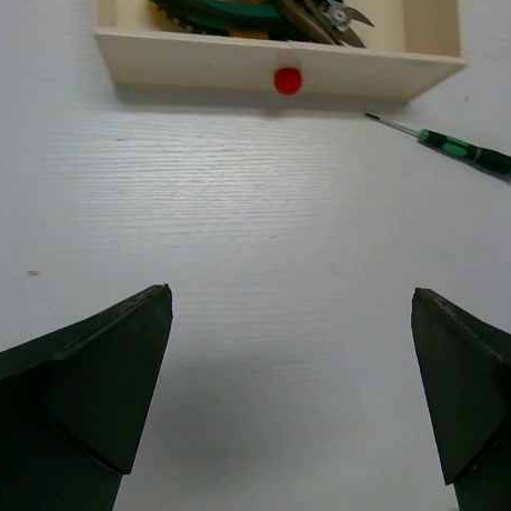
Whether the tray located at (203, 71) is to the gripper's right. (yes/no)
No
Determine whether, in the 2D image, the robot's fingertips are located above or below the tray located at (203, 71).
Below
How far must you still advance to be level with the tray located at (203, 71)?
17.7 cm
